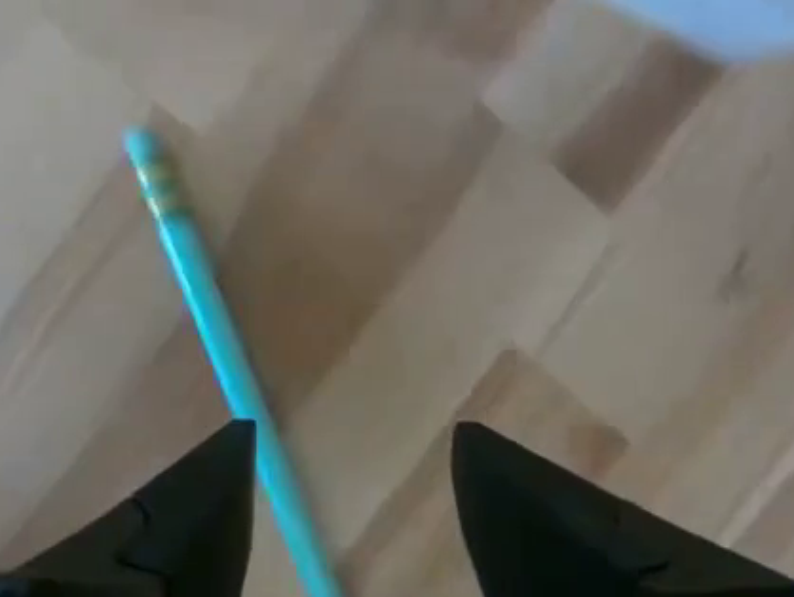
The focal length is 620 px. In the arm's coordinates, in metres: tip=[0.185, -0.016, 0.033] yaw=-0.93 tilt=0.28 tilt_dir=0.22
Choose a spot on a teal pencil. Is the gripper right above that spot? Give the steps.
Teal pencil: at (219, 362)
Going straight down, the gripper lands at: (331, 412)
Offset right in the picture ≈ -0.027 m
Offset up in the picture ≈ 0.013 m
Picture right, in the arm's axes = (cos(yaw), sin(yaw)) = (cos(-0.93), sin(-0.93)) = (0.598, -0.802)
Picture up, in the arm's axes = (-sin(yaw), cos(yaw)) = (0.802, 0.598)
Move = offset right * picture right + offset up * picture up = -0.027 * (0.598, -0.802) + 0.013 * (0.802, 0.598) = (-0.006, 0.029) m
New position = tip + move = (0.185, -0.016) + (-0.006, 0.029) = (0.179, 0.013) m
Distance to move = sqrt((-0.006)^2 + 0.029^2) = 0.030 m
Lined up (within 0.02 m)? 0.030 >= 0.02, so no
